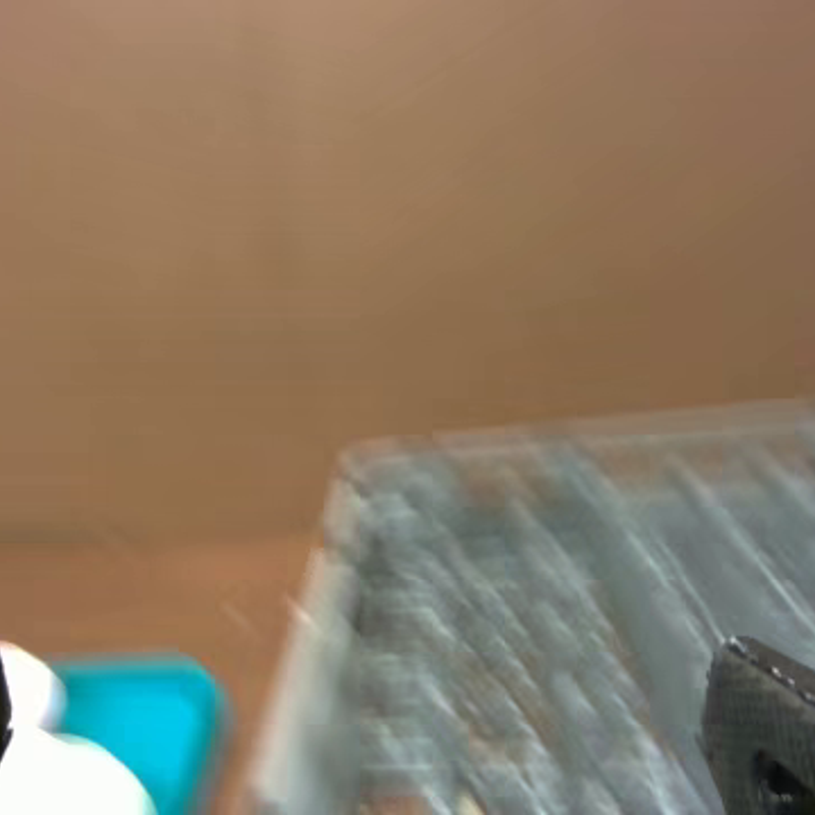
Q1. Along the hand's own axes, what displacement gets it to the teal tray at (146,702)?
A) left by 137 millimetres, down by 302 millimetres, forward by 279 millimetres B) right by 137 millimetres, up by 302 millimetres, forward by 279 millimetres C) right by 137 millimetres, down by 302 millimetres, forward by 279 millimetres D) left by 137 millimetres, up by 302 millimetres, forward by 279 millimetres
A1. A

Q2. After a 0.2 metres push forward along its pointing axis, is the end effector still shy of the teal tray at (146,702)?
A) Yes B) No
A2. A

